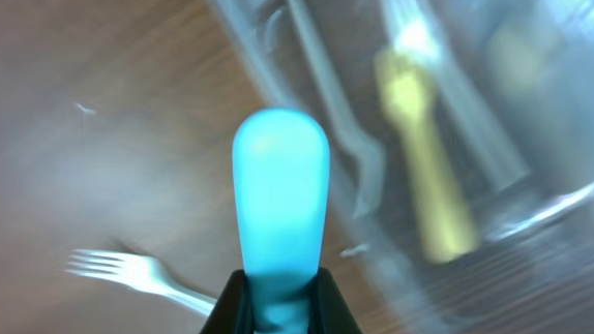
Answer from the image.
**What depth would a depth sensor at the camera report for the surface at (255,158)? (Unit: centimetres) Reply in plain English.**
7.5 cm from the camera.

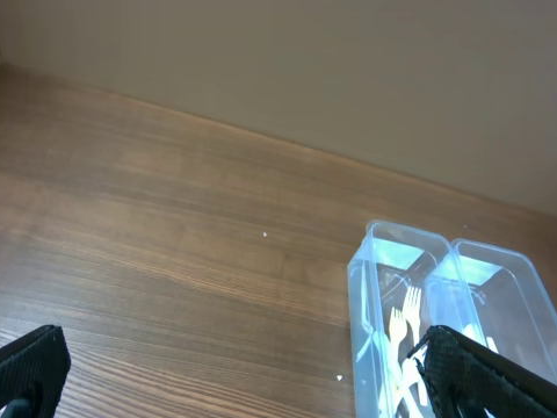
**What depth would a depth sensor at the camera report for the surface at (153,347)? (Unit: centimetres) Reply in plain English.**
45.8 cm from the camera.

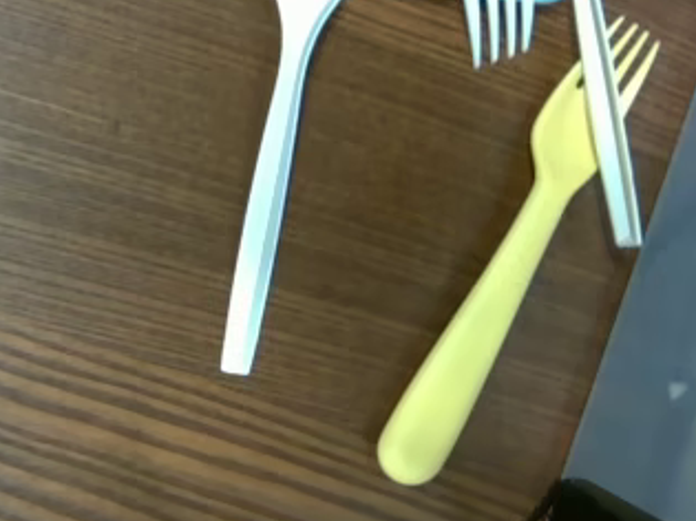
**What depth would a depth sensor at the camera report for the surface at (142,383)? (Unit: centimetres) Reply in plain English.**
20.8 cm from the camera.

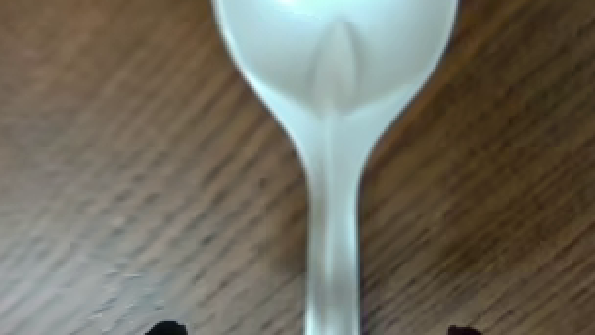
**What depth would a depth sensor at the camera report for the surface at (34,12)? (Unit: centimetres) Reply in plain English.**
11.4 cm from the camera.

